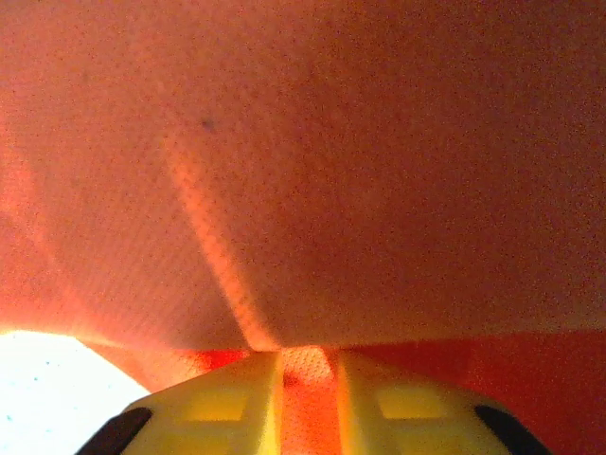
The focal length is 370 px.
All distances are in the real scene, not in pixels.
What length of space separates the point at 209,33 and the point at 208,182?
0.110ft

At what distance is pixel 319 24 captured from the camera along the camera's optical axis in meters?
0.078

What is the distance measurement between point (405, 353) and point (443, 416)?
39 millimetres

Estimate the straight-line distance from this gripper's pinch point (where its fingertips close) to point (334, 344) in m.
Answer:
0.010

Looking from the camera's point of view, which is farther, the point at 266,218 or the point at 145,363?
the point at 145,363

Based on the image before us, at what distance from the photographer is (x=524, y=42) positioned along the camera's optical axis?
0.070 metres

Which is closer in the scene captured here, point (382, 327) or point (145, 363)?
point (382, 327)

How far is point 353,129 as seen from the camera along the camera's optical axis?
3.28 inches

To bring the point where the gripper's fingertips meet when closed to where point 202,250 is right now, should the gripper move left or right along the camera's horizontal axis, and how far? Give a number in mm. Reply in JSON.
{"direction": "left", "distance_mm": 28}

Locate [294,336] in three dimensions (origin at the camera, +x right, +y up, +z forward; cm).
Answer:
(-0.3, -2.8, 9.9)

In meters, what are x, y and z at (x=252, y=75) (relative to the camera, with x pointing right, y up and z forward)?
(-0.012, 0.035, 0.083)

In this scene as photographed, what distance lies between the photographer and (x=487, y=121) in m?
0.077

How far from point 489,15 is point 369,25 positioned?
23 millimetres

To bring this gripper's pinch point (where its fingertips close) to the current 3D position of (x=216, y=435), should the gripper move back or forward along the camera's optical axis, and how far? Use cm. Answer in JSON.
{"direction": "back", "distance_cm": 3.5}

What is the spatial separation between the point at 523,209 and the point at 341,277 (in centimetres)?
4.4

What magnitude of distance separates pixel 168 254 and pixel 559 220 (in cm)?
9.4

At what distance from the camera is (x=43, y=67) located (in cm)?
9.5

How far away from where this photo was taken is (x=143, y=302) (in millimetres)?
105

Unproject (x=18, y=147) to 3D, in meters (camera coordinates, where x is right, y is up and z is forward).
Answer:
(-0.081, 0.024, 0.104)

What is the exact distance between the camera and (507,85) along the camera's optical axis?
0.074 m

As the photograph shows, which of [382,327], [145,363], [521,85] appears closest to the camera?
[521,85]

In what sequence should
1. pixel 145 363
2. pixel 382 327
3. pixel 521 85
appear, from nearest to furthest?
pixel 521 85
pixel 382 327
pixel 145 363

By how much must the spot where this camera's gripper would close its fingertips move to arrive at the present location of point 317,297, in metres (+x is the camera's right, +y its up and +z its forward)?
(0.002, 0.018, 0.002)

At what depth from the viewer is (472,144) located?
7.9cm

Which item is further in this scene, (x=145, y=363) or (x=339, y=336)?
(x=145, y=363)

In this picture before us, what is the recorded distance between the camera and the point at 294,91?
83 millimetres
